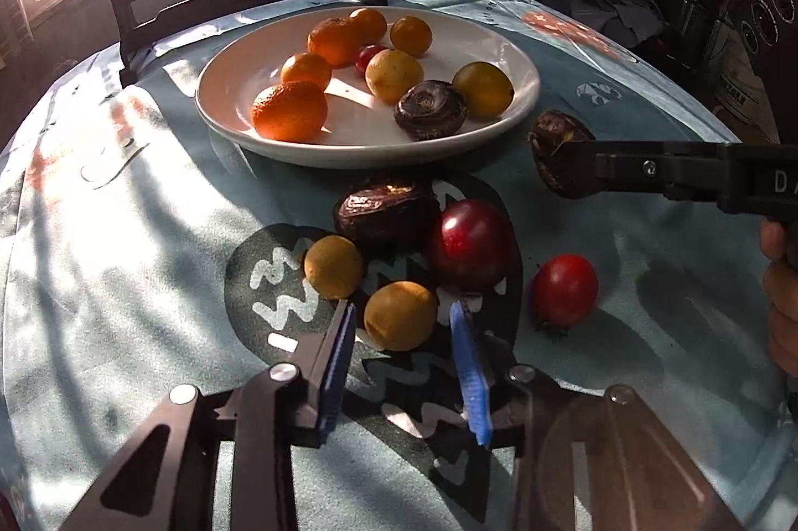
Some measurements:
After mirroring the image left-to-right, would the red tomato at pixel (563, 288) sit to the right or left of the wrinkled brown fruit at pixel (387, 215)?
Left
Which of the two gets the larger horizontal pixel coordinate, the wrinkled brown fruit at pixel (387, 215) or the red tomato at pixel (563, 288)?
The red tomato
